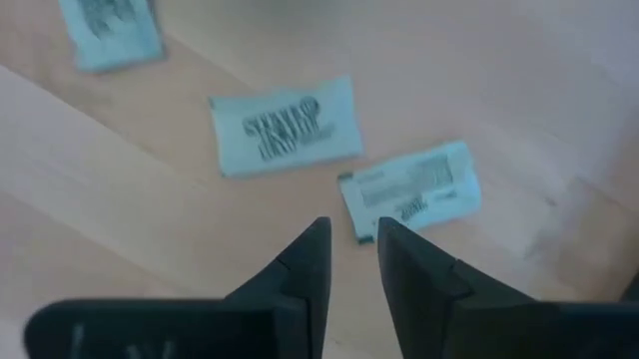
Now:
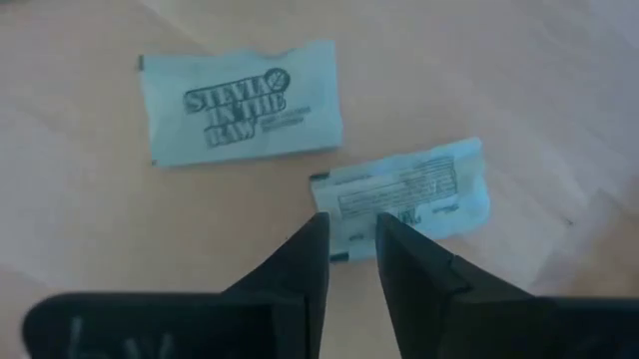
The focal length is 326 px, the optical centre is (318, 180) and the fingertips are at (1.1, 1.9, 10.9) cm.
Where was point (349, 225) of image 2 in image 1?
[371, 212]
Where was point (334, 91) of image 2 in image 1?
[353, 112]
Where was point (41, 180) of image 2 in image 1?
[141, 190]
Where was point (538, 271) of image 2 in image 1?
[529, 246]
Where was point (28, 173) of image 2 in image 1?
[132, 185]
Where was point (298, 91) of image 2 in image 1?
[326, 114]
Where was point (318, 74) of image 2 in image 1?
[340, 101]
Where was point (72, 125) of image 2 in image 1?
[162, 149]
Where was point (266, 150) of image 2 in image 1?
[304, 159]
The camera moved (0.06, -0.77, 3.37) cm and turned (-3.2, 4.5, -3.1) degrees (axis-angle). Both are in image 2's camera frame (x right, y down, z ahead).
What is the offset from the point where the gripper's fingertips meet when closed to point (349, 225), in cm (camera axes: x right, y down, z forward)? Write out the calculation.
In image 1: (371, 212)
Lens distortion: small
Corrected for the turn = (371, 212) rotated by (3.2, -4.5, 3.1) degrees = (344, 196)
Parallax in y = 196 - 225 = -29 px
Pixels from centre = 196 - 180 = 16 px
Depth = (focal length * move down - pixels from centre * move ahead) / parallax = (326 * (-0.77) - 16 * 3.37) / (-29) = (-251.02 - 53.92) / (-29) = -304.94 / (-29) = 10.5 cm
Right of the camera = (x - centre x) * depth / focal length = (349 - 318) * 10.5 / 326 = 1.0 cm
Down from the camera = (y - centre y) * depth / focal length = (225 - 180) * 10.5 / 326 = 1.4 cm
Offset = (right, down, depth) - fingertips = (1.0, 1.4, 10.5) - (1.1, 1.9, 10.9) = (-0.1, -0.5, -0.4) cm
Between the fingers? yes
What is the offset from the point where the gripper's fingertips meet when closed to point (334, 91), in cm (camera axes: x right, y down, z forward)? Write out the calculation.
In image 1: (353, 112)
Lens distortion: small
Corrected for the turn = (353, 112) rotated by (3.2, -4.5, 3.1) degrees = (332, 95)
Parallax in y = 95 - 91 = 4 px, too small to triangulate
Depth by eye ~ 10.4 cm
Right of the camera = (x - centre x) * depth / focal length = (334 - 318) * 10.4 / 326 = 0.5 cm
Down from the camera = (y - centre y) * depth / focal length = (91 - 180) * 10.4 / 326 = -2.8 cm
Offset = (right, down, depth) - fingertips = (0.5, -2.8, 10.4) - (1.1, 1.9, 10.9) = (-0.6, -4.7, -0.5) cm
Between the fingers? no
